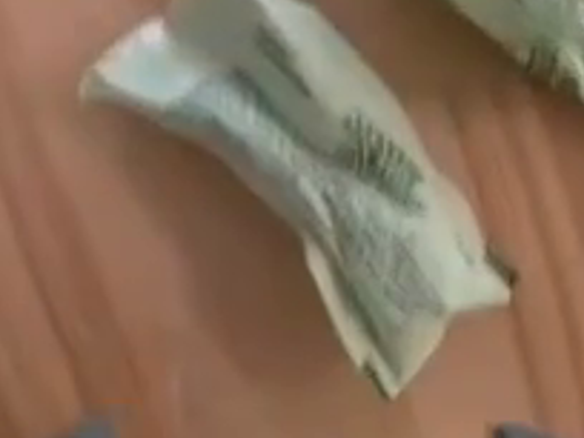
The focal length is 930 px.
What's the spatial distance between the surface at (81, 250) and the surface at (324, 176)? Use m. Roughly 0.035 meters
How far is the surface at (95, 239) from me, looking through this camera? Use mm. Roughly 127 millimeters
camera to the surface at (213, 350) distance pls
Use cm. Roughly 12.9 centimeters
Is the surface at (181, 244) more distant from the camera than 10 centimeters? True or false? True
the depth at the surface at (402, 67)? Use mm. Roughly 130 millimeters
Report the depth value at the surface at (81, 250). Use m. Roughly 0.127 meters
